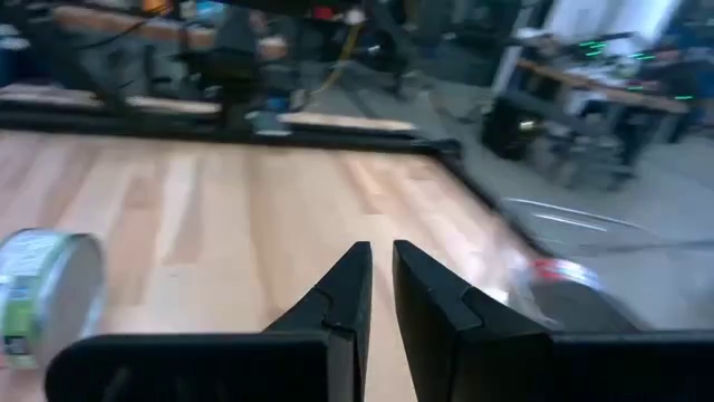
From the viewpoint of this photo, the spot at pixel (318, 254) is 388 millimetres away.
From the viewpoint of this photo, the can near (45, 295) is 198 millimetres away.
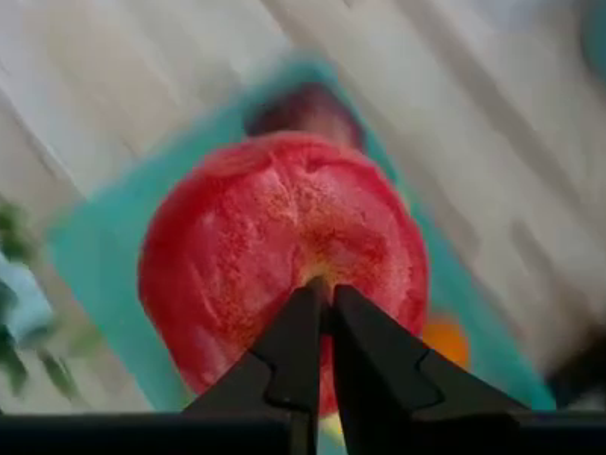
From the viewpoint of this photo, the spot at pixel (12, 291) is 301 millimetres away.
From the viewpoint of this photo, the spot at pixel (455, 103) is 336 millimetres away.
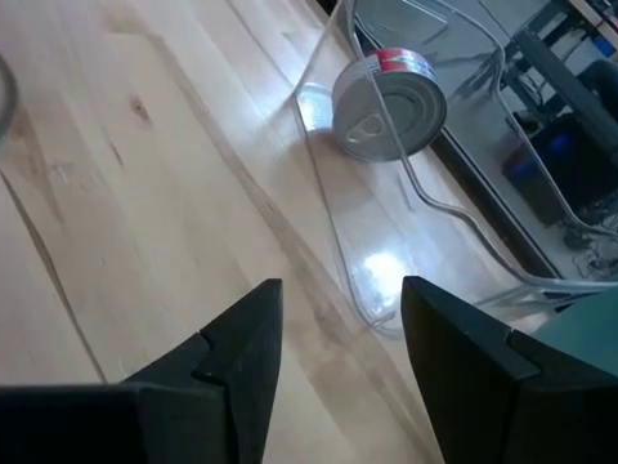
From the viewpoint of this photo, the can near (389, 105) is 306 millimetres away.
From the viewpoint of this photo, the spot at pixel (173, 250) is 224 millimetres away.
